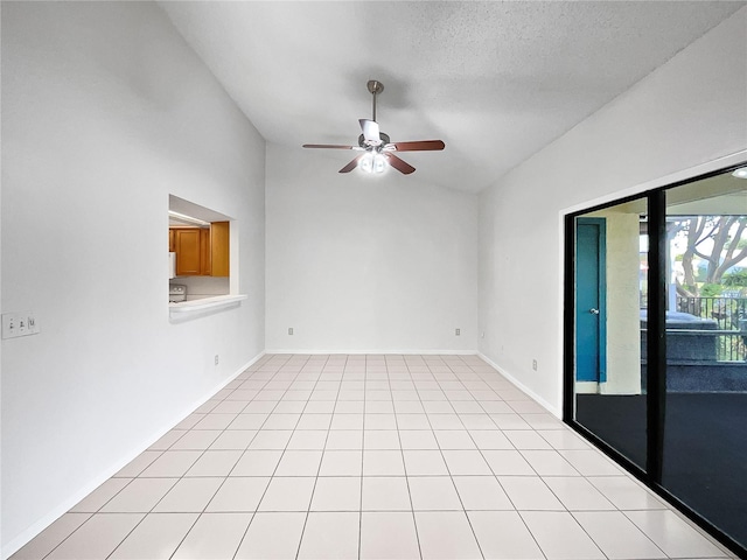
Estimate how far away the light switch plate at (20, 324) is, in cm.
160.4
